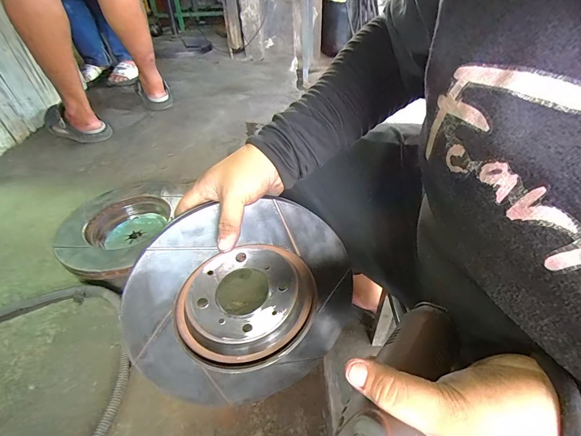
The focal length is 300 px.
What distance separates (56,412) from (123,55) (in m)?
1.675

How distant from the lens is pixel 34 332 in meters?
0.468

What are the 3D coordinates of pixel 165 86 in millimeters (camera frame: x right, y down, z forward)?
(-519, -543, 1254)

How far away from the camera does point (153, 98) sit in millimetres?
1145

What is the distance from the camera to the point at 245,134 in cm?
97.7

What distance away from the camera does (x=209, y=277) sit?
354 millimetres

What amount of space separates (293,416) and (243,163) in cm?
31.2

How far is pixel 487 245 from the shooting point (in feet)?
0.534

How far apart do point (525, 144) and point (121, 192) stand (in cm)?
72.5

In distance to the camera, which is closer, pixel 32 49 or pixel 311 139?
pixel 311 139

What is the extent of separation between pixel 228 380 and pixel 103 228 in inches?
17.69

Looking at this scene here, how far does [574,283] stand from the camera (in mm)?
122

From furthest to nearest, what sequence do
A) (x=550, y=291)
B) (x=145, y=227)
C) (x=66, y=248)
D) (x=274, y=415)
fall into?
(x=145, y=227) → (x=66, y=248) → (x=274, y=415) → (x=550, y=291)

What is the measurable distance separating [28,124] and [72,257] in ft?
2.573

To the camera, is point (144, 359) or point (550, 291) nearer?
point (550, 291)

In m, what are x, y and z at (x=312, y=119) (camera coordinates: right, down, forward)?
(0.021, -0.096, 0.298)

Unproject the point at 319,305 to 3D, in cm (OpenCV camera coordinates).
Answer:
(3.6, 10.6, 37.0)

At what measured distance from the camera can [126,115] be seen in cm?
112.0

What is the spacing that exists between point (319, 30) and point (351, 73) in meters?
2.517

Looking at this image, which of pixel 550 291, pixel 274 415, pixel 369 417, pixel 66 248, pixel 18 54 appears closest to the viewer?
pixel 550 291

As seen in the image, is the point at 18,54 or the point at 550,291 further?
the point at 18,54

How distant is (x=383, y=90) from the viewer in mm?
321

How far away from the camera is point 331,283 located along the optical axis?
36.6 centimetres
